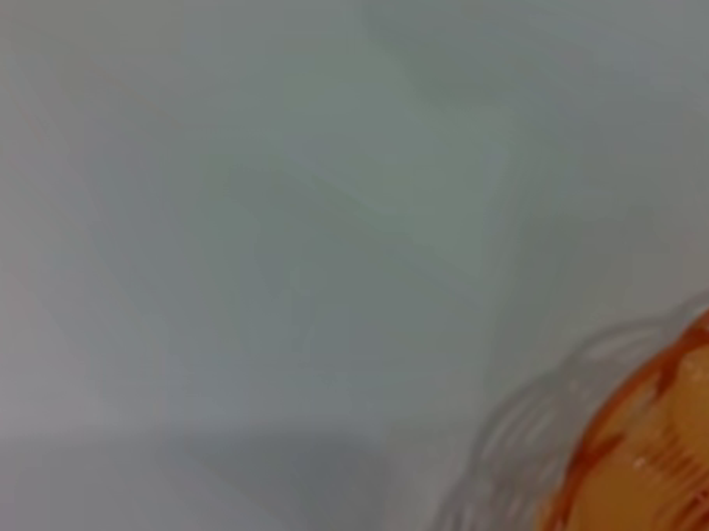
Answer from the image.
Q1. the depth at the spot at (346,316) in mm? No need to be exact. Format: JSON
A1. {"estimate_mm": 239}

Q2. Looking at this photo, what's the depth of the spot at (335,50) in mm? No need to be exact. Format: JSON
A2. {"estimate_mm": 265}

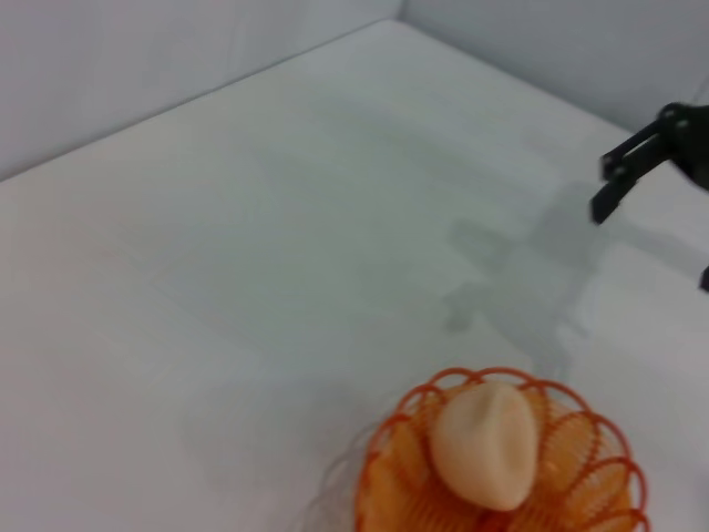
Q3. the depth at the pastry seen at (485,442) in mm? No need to be exact. Format: JSON
A3. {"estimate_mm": 323}

Q4. Looking at this photo, what's the depth of the spot at (306,387) in mm? No need to be exact. Format: JSON
A4. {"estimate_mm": 398}

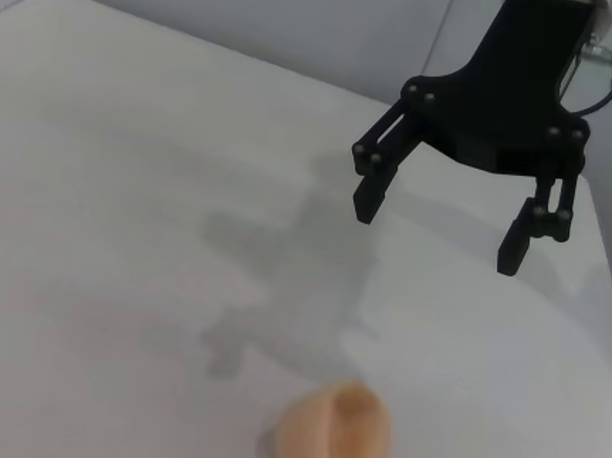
Q5. the depth at the pastry seen at (331,444) in mm? No need to be exact. Format: JSON
A5. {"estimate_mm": 444}

Q6. Looking at this photo, what's the depth of the spot at (513,50) in mm? No need to be exact. Format: JSON
A6. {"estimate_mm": 446}

